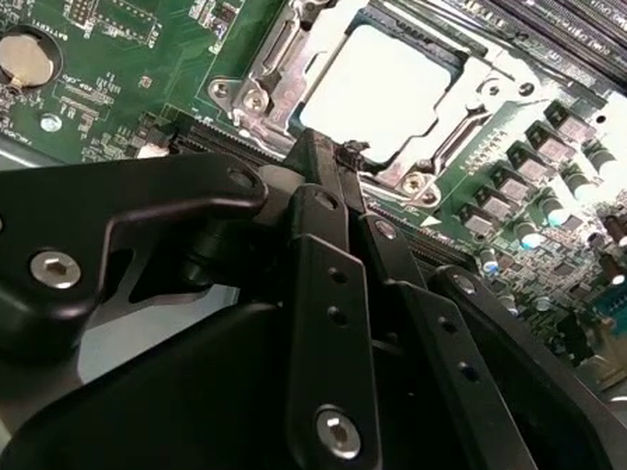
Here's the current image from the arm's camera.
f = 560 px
<question>From where this photo was taken, how far away is point (102, 249)? (Unit: inches)</question>
<answer>About 3.0 inches</answer>
<question>is point (132, 86) nearer to camera compared to point (468, 280)</question>
<answer>No</answer>
<question>Determine whether point (2, 141) or point (318, 231) is closer to the camera.</question>
<answer>Point (318, 231)</answer>
<question>Estimate the true distance between point (132, 86) and point (284, 125). (Unit: inches)</question>
<answer>About 2.3 inches</answer>
<question>How far does the camera sit from point (284, 125)? (Unit: inches)</question>
<answer>About 7.9 inches</answer>
<question>How far off is point (585, 94) from whoever took this picture? (Unit: inches)</question>
<answer>About 7.8 inches</answer>
<question>Could you tell me how far apart point (318, 231) and point (585, 94) really are? (Unit: inches)</question>
<answer>About 5.6 inches</answer>
